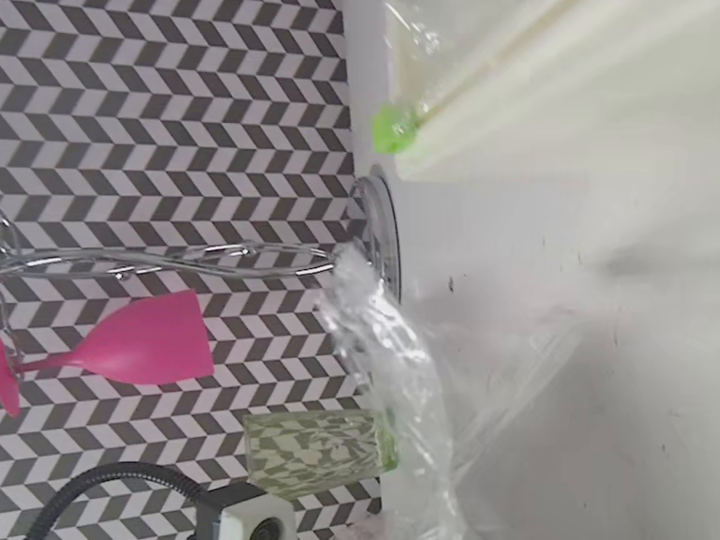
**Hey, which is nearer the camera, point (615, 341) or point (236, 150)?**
point (615, 341)

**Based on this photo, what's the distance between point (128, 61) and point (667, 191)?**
about 623 mm

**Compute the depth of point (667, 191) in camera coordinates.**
about 176 mm

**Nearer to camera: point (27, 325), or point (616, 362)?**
point (616, 362)

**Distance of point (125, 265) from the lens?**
about 671 mm

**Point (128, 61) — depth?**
about 690 mm

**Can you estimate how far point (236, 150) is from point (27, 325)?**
about 257 mm

